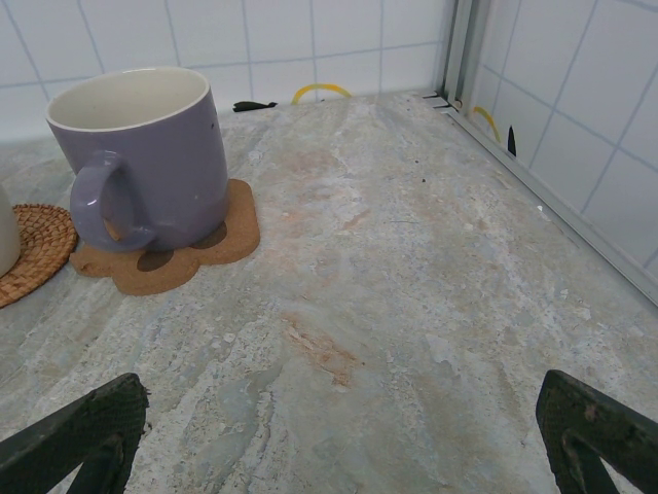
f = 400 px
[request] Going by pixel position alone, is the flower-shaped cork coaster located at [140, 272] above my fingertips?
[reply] yep
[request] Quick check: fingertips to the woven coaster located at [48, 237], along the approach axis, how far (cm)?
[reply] 17.2 centimeters
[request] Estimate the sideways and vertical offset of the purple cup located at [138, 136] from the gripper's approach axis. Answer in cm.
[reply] left: 9.9 centimeters; up: 3.6 centimeters
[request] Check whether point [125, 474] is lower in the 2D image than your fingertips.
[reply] yep
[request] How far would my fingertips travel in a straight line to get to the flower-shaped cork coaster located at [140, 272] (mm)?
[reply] 190 millimeters
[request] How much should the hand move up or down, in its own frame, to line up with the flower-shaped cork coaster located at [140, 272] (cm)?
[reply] down: 4.7 centimeters
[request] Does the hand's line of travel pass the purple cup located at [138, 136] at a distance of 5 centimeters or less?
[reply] nope
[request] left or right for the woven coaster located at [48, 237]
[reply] left
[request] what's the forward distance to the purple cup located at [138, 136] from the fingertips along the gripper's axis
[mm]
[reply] 128 millimeters
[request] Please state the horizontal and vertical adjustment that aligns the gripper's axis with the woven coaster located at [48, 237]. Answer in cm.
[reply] left: 19.6 centimeters; down: 3.8 centimeters
